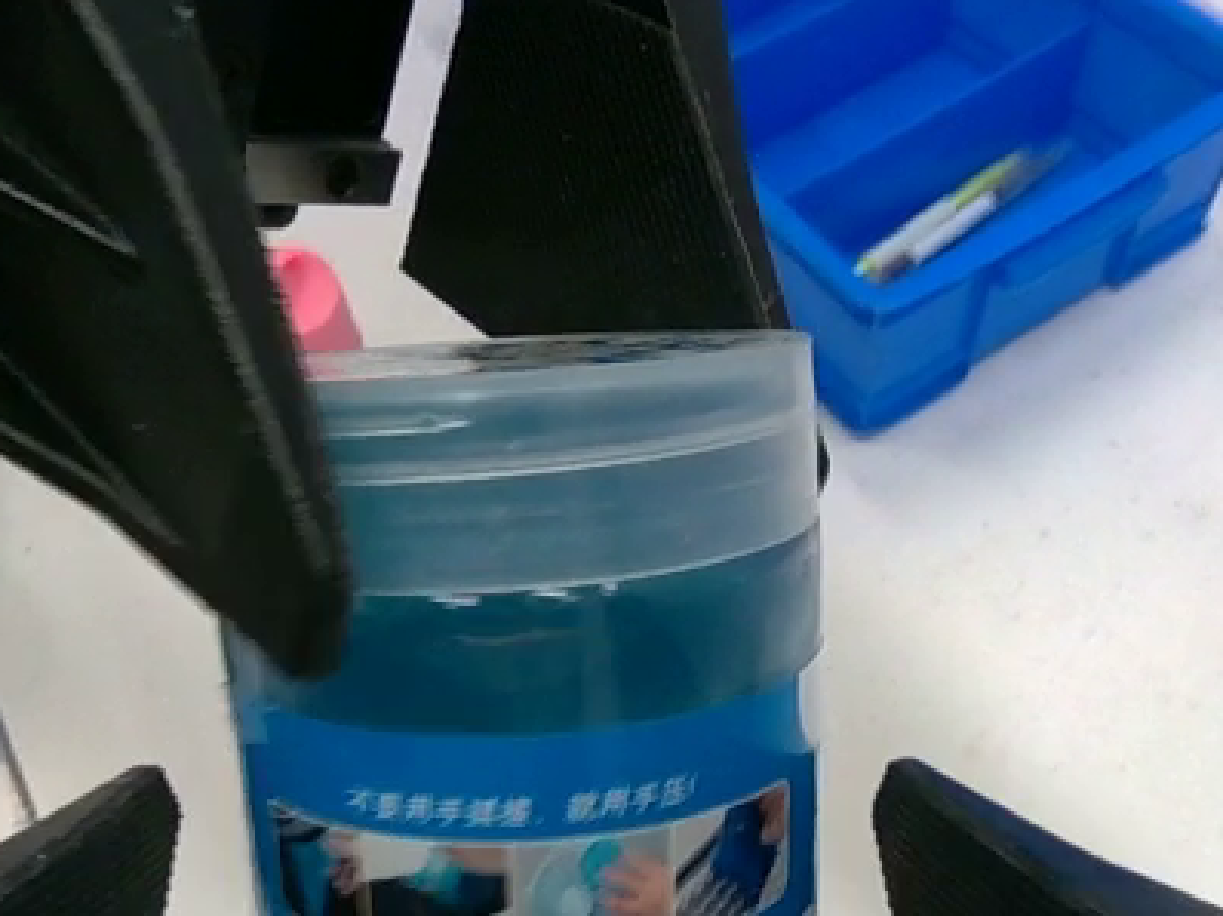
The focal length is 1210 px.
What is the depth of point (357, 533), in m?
0.101
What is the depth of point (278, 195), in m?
0.172
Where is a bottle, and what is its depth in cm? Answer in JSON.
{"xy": [530, 819], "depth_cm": 10.7}
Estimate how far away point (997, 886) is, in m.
0.110
